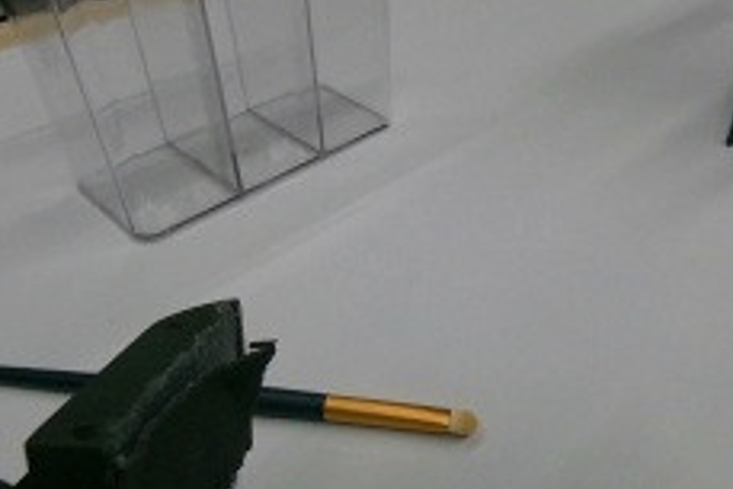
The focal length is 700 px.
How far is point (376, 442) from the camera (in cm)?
19.2
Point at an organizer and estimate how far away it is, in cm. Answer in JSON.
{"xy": [200, 30], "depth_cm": 22.6}
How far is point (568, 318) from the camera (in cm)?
23.1
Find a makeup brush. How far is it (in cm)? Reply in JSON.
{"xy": [286, 404], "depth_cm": 19.7}
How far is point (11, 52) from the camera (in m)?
0.37
